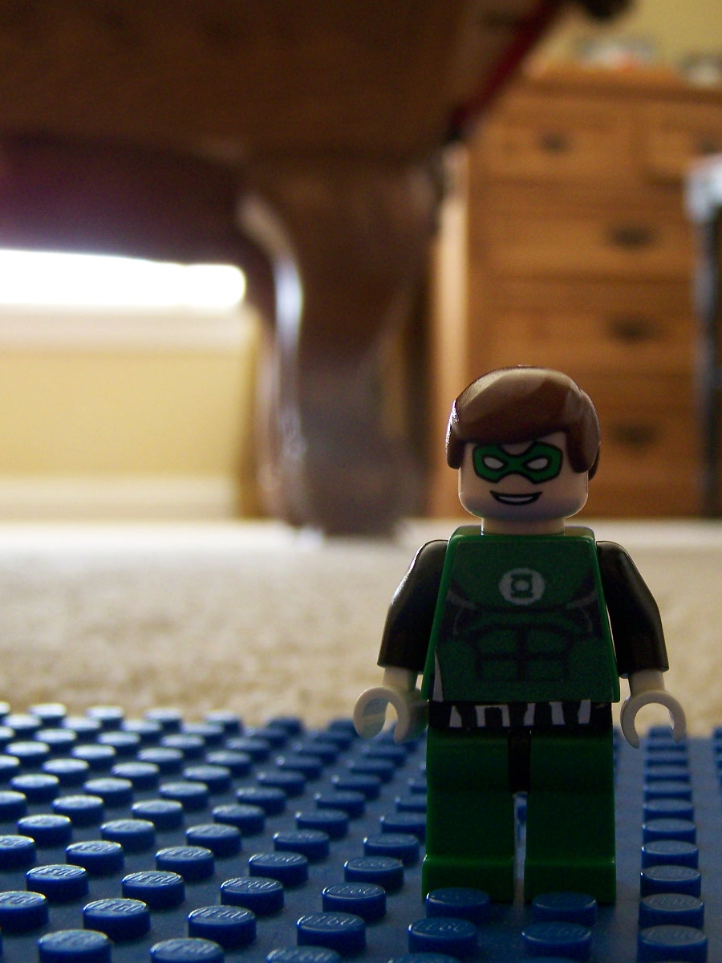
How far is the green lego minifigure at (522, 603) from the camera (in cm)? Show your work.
Edges: (586, 393), (424, 891)
Real size ≈ 4.3 cm
Size in the image = √((586 − 424)² + (891 − 393)²) = 524 px
Focal length ≈ 1410 px
Depth = focal length × real size / size in the image = 1410 × 4.3 / 524 = 11.6 cm
